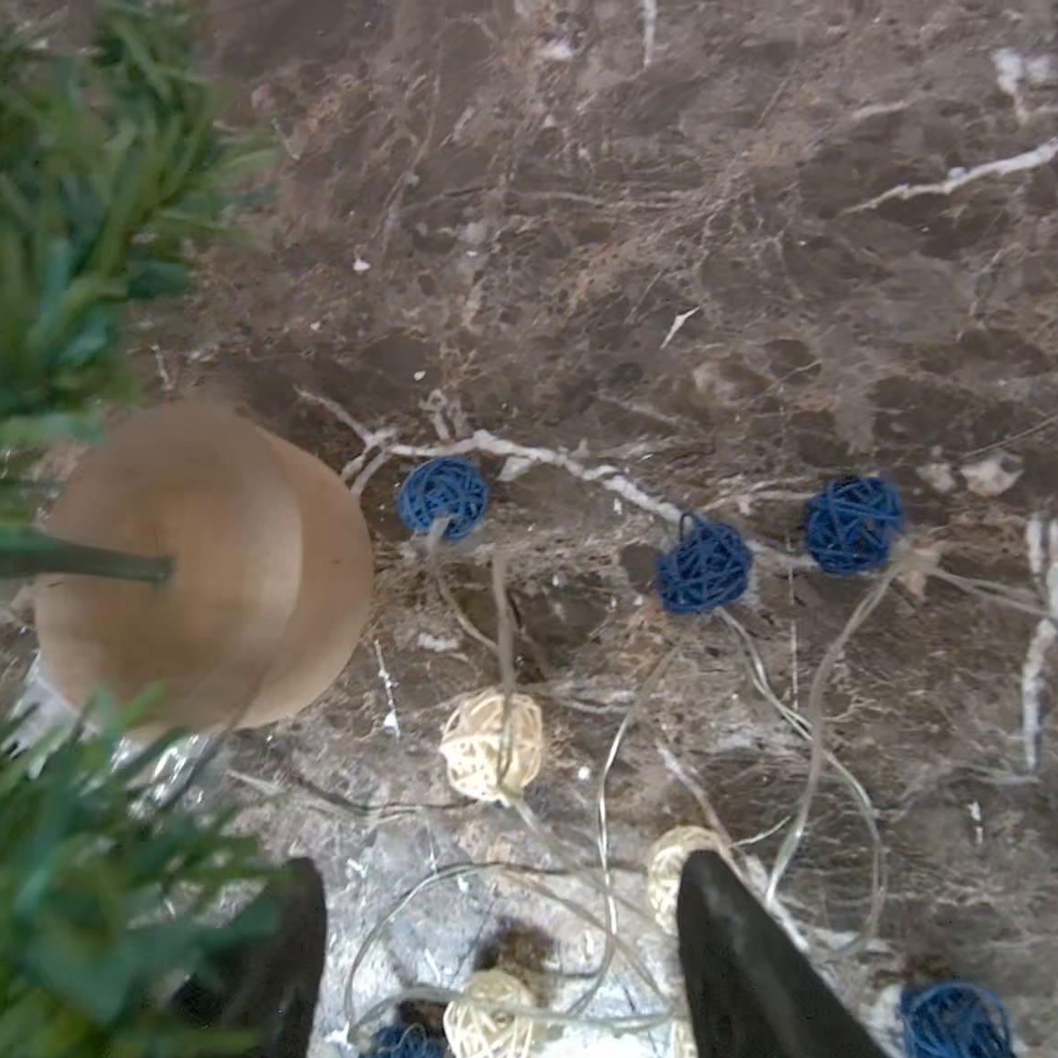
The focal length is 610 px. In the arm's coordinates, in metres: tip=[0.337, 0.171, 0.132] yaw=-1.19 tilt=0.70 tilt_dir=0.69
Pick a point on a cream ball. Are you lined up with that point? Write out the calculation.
Cream ball: at (485, 1032)
Where the gripper would land if lowered straight down: (589, 770)
Error right in the image ~ -0.032 m
Error up in the image ~ -0.072 m
Image right, in the arm's axes = (cos(yaw), sin(yaw)) = (cos(-1.19), sin(-1.19)) = (0.372, -0.928)
Image up, in the arm's axes = (-sin(yaw), cos(yaw)) = (0.928, 0.372)
Move = error right * image right + error up * image up = -0.032 * (0.372, -0.928) + (-0.072) * (0.928, 0.372) = (-0.079, 0.003) m
Goal = tip + move = (0.337, 0.171) + (-0.079, 0.003) = (0.258, 0.174) m
Length of the move = sqrt((-0.079)**2 + 0.003**2) = 0.079 m
Lined up (within 0.02 m)? 0.079 >= 0.02, so no
